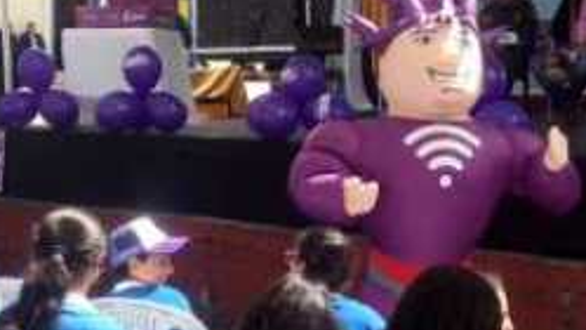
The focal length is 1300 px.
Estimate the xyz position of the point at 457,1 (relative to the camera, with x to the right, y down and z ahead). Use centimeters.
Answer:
(65, -64, 516)

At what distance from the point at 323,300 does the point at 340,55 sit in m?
8.00

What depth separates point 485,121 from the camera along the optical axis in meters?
5.16

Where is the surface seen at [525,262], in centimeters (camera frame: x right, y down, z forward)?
(104, 43, 578)

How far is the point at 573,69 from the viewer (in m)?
8.15

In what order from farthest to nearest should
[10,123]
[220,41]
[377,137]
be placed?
[220,41]
[10,123]
[377,137]

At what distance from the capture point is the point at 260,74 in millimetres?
16492

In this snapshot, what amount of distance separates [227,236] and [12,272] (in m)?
1.92

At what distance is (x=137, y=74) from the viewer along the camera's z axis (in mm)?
7741

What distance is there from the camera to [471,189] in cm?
494

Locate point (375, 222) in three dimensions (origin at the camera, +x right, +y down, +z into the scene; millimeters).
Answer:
(318, 222, 5017)

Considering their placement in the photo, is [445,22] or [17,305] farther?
[445,22]

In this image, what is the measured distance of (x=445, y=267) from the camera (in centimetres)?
290

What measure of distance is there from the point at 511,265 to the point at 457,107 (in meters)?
1.10

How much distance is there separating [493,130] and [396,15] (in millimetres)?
638

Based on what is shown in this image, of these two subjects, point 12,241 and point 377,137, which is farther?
point 12,241

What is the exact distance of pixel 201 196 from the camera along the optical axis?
24.1 feet

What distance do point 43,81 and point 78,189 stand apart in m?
0.80

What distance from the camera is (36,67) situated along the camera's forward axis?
8312 mm

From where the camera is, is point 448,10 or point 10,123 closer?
point 448,10

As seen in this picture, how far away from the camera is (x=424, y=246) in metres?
4.94

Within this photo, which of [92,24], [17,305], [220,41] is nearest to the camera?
[17,305]

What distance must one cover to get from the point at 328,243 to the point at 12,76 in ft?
18.4
